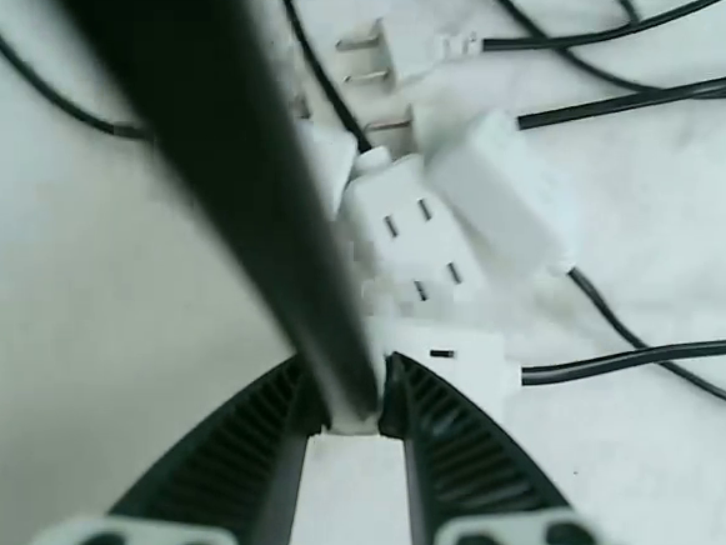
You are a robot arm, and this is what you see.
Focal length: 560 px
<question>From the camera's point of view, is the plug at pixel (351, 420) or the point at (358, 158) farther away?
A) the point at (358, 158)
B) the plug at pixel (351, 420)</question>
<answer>A</answer>
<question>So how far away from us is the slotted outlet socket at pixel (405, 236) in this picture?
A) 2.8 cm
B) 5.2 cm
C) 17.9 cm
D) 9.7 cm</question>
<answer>C</answer>
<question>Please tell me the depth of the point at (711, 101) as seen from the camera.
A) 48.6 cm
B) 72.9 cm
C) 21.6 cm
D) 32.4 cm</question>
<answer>C</answer>
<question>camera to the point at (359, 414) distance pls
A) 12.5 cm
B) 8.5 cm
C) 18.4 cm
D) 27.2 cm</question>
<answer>A</answer>
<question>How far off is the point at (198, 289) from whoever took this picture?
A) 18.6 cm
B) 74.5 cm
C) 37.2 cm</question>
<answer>A</answer>
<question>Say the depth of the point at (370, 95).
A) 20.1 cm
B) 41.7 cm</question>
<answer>A</answer>
